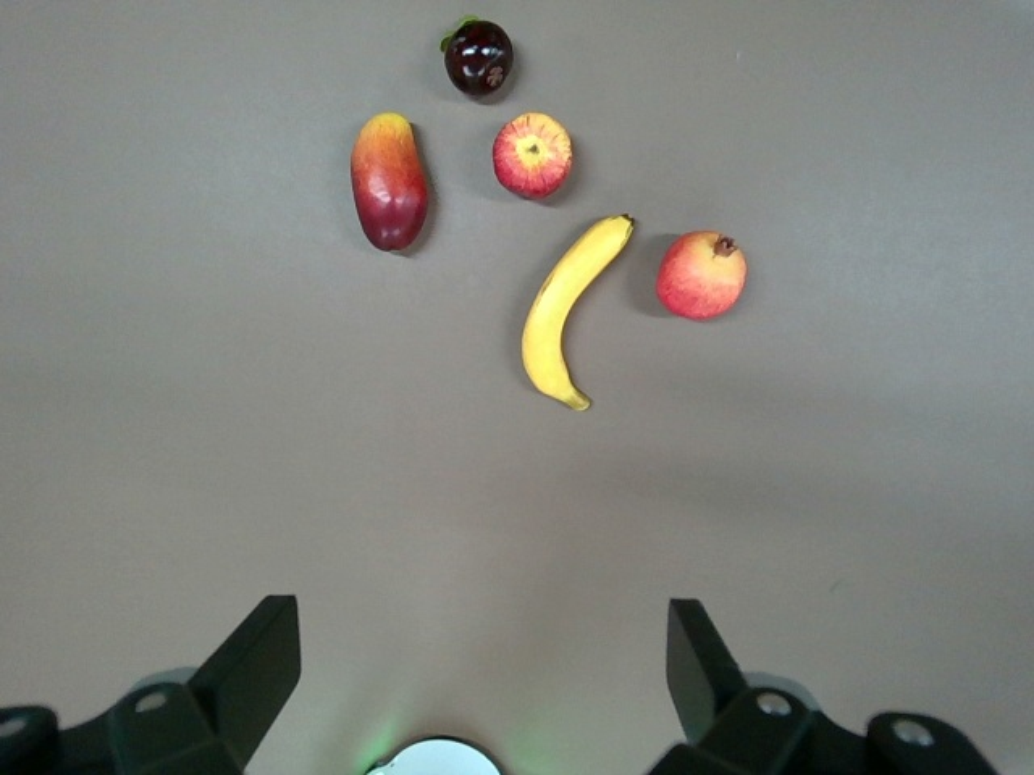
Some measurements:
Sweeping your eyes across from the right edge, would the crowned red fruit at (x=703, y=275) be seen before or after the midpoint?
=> before
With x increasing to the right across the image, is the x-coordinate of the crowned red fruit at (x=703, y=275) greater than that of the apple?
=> yes
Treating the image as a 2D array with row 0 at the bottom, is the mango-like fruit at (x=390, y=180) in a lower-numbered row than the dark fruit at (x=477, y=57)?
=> yes
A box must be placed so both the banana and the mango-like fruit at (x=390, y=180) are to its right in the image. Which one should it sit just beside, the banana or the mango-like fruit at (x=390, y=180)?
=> the mango-like fruit
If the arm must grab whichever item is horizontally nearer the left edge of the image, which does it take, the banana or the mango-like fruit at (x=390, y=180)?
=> the mango-like fruit
